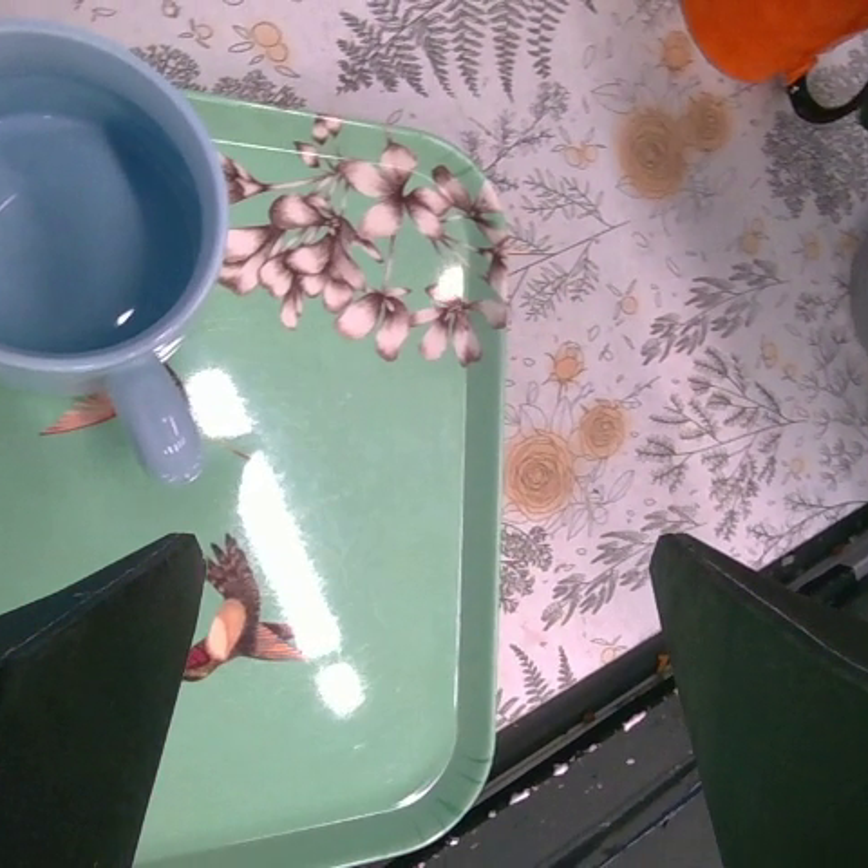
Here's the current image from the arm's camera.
Question: If the centre marker had to be moved to sit on the blue mug, should the marker go right or left?
Answer: left

Question: Which side of the image, right or left, is farther from the blue mug?
Answer: right

